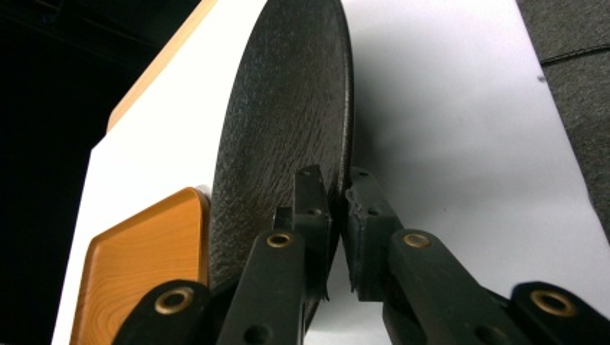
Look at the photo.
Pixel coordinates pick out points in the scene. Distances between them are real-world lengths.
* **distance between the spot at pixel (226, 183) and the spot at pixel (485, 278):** 0.167 m
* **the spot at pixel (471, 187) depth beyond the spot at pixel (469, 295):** 0.079 m
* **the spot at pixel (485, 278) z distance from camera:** 0.122 m
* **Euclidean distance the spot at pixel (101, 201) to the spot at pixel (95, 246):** 0.091 m
